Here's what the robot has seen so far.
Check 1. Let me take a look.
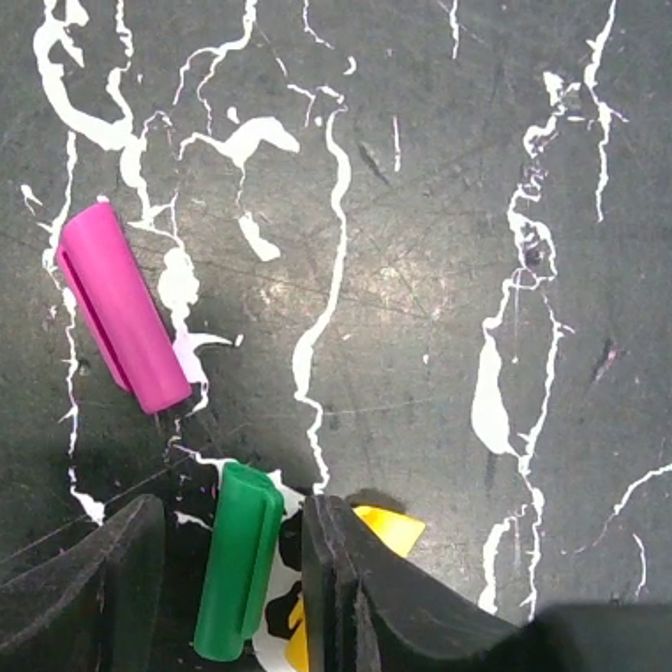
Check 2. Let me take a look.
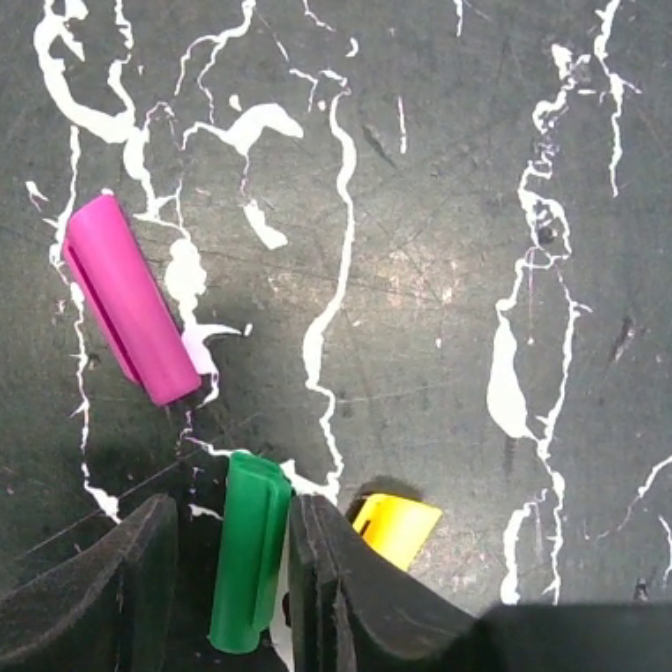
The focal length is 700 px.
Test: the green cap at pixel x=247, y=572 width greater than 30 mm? no
